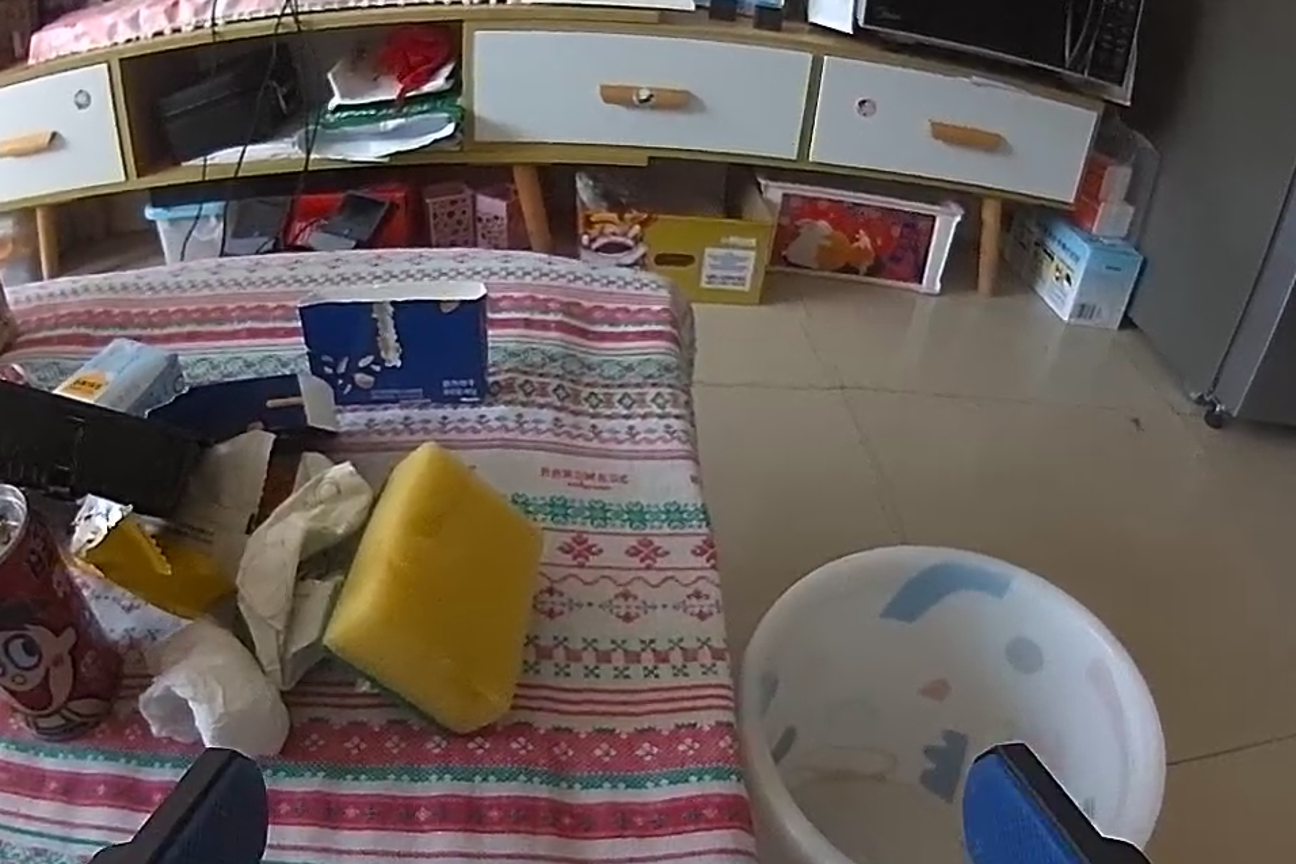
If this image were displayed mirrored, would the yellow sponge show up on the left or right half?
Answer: Right
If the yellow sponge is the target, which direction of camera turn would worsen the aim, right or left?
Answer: Right
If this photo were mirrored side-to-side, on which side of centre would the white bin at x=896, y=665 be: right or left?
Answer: Left
